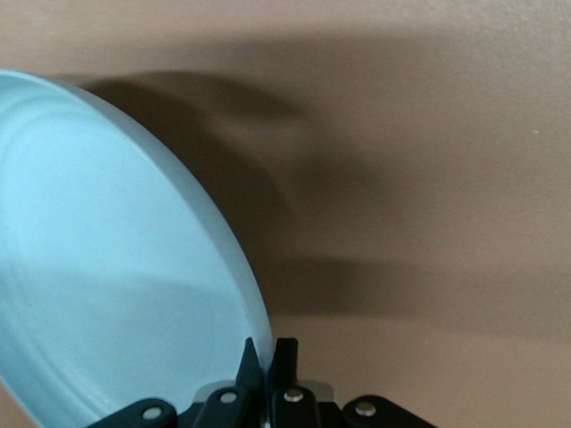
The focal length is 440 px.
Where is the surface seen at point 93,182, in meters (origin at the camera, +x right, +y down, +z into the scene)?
(-0.077, -0.013, 0.177)

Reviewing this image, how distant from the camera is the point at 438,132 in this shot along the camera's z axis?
0.16 meters

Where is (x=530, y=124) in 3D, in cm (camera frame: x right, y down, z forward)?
(8.9, -3.3, 15.3)

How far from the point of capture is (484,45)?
0.484 ft

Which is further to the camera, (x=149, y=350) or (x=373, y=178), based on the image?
(x=149, y=350)

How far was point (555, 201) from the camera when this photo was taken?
161mm

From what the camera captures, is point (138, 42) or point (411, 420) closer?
point (411, 420)

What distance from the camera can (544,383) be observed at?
19.1 centimetres

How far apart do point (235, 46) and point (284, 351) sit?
11.5cm

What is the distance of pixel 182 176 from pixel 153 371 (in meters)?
0.11

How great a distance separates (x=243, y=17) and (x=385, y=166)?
80mm

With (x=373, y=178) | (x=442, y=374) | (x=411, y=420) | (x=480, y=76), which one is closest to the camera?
(x=411, y=420)

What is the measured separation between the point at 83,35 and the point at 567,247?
215mm

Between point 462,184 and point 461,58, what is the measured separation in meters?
0.05

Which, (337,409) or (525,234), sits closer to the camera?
(337,409)

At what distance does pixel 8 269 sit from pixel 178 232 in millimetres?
101

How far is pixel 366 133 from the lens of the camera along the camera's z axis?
6.66 inches

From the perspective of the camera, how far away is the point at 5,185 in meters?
0.19

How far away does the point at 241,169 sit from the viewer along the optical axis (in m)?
0.19

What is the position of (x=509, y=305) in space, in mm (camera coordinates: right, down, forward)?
(95, 39, 181)

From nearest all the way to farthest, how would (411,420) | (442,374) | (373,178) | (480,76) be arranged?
(411,420) → (480,76) → (373,178) → (442,374)

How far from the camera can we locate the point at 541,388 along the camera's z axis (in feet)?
0.63

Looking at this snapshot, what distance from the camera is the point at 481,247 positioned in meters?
0.17
